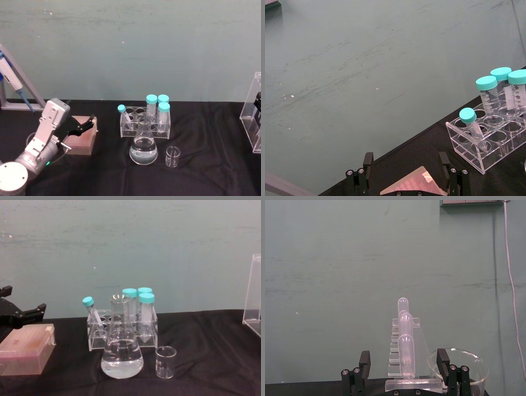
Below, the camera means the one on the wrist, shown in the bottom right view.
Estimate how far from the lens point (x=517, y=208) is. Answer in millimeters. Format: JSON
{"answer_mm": 629}

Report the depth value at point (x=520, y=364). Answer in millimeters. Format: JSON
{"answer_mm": 790}

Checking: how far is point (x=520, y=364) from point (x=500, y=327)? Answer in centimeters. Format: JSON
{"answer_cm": 23.7}

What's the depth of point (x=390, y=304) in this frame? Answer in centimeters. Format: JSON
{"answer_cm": 71.4}

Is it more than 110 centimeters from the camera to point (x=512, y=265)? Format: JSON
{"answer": false}

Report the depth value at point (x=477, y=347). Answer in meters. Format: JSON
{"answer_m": 0.762}

